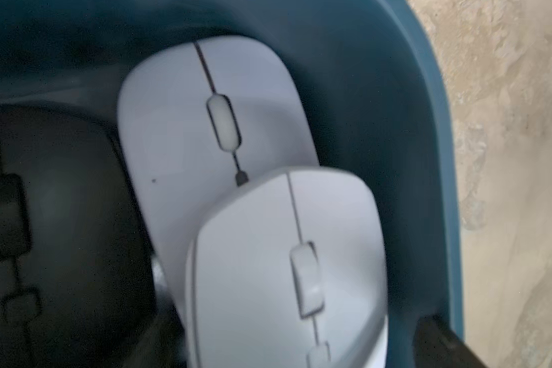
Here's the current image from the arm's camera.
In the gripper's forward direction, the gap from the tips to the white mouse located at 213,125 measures 20 millimetres.
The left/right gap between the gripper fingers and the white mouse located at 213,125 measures 22 millimetres to the left.
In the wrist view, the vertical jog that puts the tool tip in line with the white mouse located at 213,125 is 51 millimetres up.
